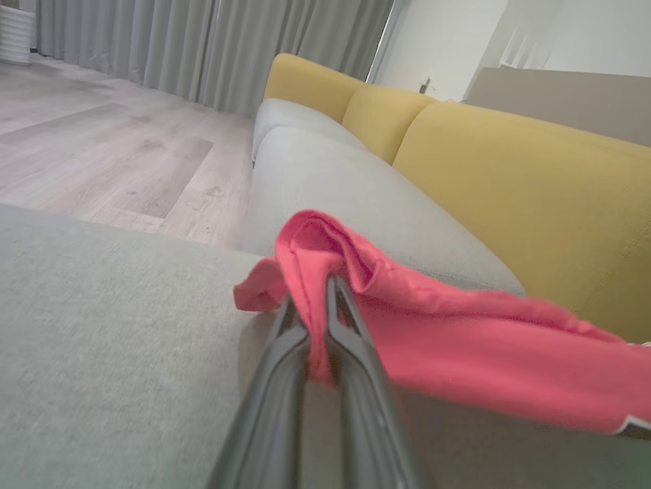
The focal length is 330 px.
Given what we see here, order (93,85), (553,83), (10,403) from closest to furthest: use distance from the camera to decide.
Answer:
(10,403) → (553,83) → (93,85)

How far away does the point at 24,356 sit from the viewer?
0.555 feet

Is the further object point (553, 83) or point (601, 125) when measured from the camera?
point (553, 83)

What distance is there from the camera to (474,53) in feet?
5.702

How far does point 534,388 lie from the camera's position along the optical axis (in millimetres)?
126

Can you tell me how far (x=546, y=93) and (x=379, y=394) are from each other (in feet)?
5.151

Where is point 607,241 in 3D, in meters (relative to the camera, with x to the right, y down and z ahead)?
(0.534, -0.006, 0.625)

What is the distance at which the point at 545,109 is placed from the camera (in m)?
1.253

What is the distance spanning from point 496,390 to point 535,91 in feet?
5.116

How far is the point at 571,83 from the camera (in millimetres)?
1172

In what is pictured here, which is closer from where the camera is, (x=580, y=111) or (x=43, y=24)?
(x=580, y=111)

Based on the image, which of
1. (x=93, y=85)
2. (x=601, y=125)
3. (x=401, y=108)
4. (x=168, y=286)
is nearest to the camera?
(x=168, y=286)

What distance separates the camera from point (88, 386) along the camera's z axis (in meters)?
0.167

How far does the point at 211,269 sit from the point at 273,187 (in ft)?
1.595

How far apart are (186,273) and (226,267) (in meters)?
0.041

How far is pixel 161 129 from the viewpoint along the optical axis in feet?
6.627

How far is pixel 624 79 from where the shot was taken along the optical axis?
998mm

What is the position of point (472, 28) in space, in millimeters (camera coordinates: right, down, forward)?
(785, -1151, 1802)

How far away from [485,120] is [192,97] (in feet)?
9.769

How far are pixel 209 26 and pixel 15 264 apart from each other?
3.497 m

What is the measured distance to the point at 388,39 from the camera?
9.992 ft

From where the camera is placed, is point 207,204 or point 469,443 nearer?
point 469,443

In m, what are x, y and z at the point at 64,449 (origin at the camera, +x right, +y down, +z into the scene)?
(-0.118, 0.093, 0.138)
